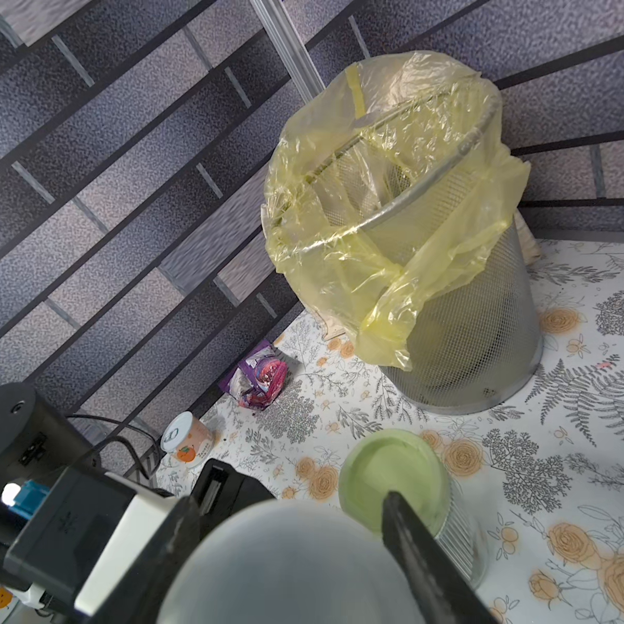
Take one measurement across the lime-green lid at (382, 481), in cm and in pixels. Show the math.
Physical size: about 8.0 cm
Edges: (339, 482), (448, 481)
Size in the image = sqrt((448 - 339)^2 + (482 - 481)^2) = 109 px
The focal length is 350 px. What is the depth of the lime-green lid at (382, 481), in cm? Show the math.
Depth = focal length * physical size / size in the image = 350 * 8.0 / 109 = 25.7 cm
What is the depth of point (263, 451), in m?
0.563
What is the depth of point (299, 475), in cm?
49.0
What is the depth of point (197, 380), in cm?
76.8
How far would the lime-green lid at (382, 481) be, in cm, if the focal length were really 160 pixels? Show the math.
Depth = focal length * physical size / size in the image = 160 * 8.0 / 109 = 11.7 cm
